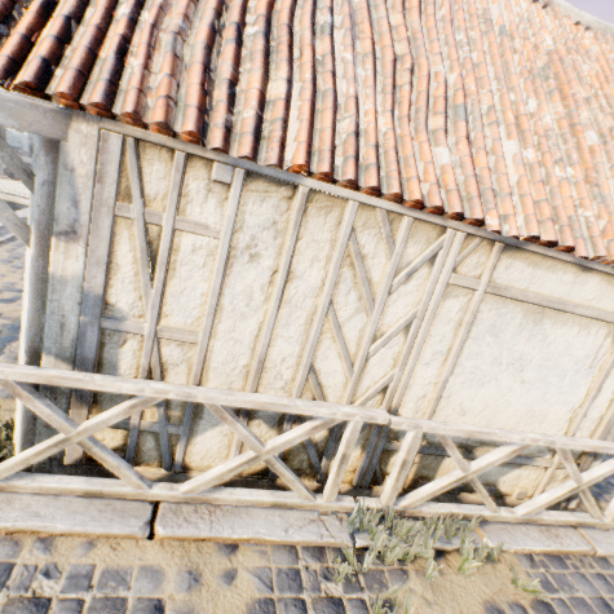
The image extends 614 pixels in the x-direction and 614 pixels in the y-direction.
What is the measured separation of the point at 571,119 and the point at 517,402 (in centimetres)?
314

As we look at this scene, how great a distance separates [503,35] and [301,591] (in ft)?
19.7

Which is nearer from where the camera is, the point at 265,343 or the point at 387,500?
the point at 265,343

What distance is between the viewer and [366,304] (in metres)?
3.51

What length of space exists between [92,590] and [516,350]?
3.96m

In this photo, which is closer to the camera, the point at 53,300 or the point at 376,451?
the point at 53,300

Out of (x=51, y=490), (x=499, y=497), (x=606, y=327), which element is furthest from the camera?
(x=499, y=497)

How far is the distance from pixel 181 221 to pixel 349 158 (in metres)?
1.32

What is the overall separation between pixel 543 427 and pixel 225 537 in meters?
3.44

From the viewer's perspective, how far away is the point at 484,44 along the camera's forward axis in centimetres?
459

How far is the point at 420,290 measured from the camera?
141 inches

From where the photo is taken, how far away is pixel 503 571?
383 centimetres

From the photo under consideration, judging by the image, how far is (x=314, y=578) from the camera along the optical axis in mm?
3292

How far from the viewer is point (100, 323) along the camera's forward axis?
10.5 feet

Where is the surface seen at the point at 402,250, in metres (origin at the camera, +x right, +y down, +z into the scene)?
(0.79, -0.47, 3.38)

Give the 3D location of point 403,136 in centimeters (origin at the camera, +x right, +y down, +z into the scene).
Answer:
(81, -141, 341)

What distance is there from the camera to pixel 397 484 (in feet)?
12.7

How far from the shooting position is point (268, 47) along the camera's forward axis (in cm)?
339

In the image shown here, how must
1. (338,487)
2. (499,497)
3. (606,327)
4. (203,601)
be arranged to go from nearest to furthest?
1. (203,601)
2. (338,487)
3. (606,327)
4. (499,497)

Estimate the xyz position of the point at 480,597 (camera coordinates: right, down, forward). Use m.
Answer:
(1.50, 2.51, 3.50)

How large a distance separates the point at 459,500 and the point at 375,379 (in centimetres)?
194

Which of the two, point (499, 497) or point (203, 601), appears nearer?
point (203, 601)

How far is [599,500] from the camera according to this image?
536 cm
